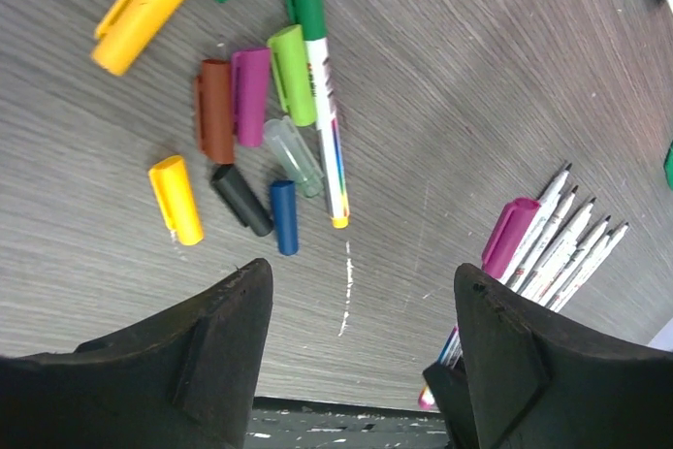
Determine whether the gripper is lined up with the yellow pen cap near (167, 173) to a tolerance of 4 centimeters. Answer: No.
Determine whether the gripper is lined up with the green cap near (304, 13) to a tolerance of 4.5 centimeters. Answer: No.
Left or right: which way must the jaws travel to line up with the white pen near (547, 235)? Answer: Right.
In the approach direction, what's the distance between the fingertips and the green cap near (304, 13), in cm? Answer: 9 centimeters.
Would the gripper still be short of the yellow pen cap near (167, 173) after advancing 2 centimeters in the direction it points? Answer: Yes.
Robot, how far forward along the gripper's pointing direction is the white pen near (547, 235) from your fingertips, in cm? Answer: 13 centimeters.
